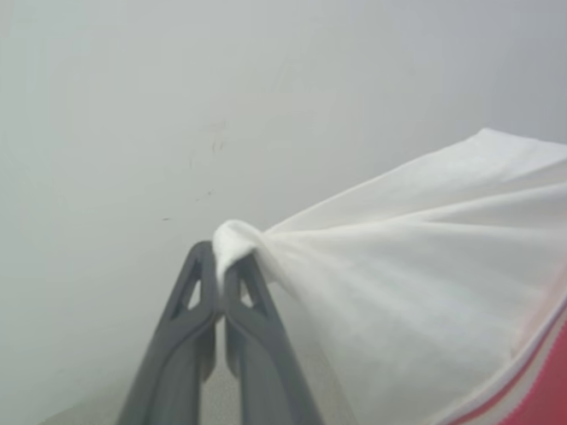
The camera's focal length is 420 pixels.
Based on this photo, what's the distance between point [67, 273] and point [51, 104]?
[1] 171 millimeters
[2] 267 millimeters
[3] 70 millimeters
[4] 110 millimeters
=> 2
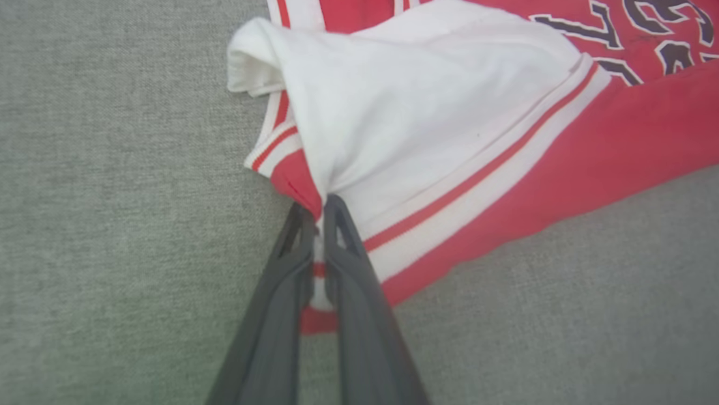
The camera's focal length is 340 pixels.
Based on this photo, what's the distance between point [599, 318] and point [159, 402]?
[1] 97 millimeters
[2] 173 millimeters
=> 2
